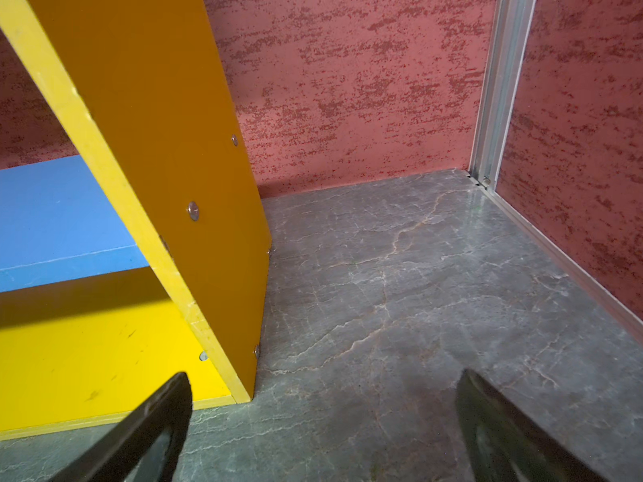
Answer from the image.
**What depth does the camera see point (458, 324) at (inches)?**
Approximately 9.1 inches.

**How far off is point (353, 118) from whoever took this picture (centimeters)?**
Roughly 42.6 centimeters from the viewpoint.

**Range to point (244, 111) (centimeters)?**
Looks like 41.3 centimeters.

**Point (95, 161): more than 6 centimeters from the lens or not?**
yep

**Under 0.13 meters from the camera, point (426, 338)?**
nope

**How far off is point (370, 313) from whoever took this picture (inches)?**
Roughly 10.0 inches.

